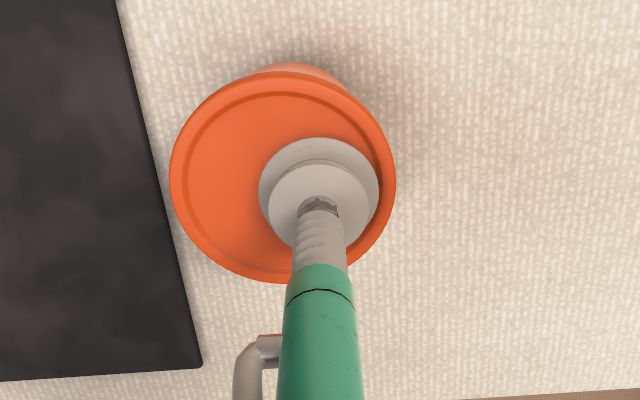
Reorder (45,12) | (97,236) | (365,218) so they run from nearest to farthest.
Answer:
(365,218) → (45,12) → (97,236)

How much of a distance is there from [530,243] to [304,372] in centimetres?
22.0

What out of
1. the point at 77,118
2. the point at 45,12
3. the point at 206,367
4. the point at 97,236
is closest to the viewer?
the point at 45,12

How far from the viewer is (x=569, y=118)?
252 mm

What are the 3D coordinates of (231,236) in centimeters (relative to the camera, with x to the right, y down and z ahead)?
(-3.5, 1.4, 20.0)

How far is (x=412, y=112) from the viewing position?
0.823 ft

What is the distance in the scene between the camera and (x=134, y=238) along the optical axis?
27.4 centimetres

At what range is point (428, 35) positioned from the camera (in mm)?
235

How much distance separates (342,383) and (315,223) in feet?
0.215

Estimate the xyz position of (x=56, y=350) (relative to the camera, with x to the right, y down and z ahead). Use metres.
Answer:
(-0.158, 0.090, 0.308)

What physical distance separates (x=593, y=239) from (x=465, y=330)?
0.292 feet

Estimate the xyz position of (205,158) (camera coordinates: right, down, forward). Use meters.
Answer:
(-0.042, -0.015, 0.186)

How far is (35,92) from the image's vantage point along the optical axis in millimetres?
240

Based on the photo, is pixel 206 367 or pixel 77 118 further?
pixel 206 367

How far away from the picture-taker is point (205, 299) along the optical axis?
0.981 ft

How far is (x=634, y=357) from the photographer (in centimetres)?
31.9

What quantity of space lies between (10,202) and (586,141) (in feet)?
0.969

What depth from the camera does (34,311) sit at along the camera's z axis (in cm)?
29.5

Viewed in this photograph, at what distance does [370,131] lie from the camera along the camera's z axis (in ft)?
0.591

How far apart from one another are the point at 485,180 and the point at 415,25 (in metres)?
0.088

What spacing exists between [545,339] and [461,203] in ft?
0.366

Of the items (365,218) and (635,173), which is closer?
(365,218)

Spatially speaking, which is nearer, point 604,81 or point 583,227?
point 604,81
